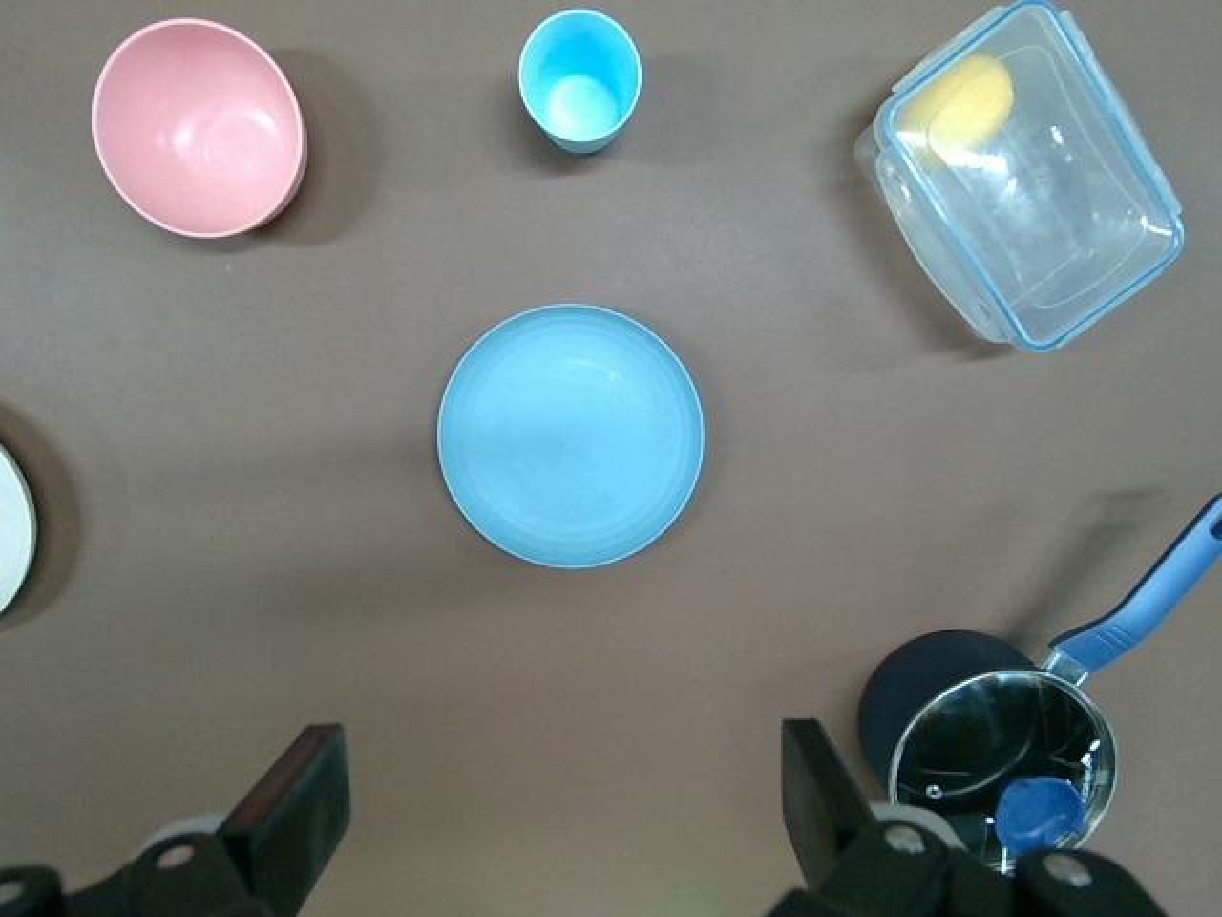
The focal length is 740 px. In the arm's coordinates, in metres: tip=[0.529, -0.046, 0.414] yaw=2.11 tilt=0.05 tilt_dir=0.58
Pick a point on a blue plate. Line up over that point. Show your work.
Blue plate: at (569, 425)
Spot straight below the gripper: (595, 449)
Error right in the image ≈ -0.019 m
Error up in the image ≈ 0.019 m
Image right, in the arm's axes = (cos(yaw), sin(yaw)) = (cos(2.11), sin(2.11)) = (-0.513, 0.858)
Image up, in the arm's axes = (-sin(yaw), cos(yaw)) = (-0.858, -0.513)
Move = error right · image right + error up · image up = -0.019 · (-0.513, 0.858) + 0.019 · (-0.858, -0.513) = (-0.007, -0.026) m
New position = tip + move = (0.529, -0.046) + (-0.007, -0.026) = (0.522, -0.072) m
Distance to move = √((-0.007)² + (-0.026)²) = 0.027 m
Lined up before the move (within 0.02 m)? 0.027 ≥ 0.02, so no
